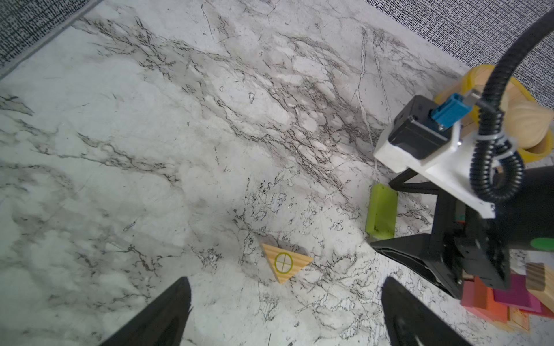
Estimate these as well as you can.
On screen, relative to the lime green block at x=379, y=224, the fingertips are lower.
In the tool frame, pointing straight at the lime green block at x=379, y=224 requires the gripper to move down.
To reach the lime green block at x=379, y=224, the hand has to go right.
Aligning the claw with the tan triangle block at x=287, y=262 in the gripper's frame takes 0.4 cm to the right and 6.5 cm down.
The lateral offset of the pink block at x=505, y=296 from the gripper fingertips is 24.6 cm to the right.
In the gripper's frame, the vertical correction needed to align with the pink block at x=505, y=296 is 11.8 cm down.
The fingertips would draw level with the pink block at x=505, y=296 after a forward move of 7.2 cm.
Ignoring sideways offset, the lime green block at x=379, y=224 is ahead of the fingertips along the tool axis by 11.9 cm.
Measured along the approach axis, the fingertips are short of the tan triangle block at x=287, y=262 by 7.2 cm.
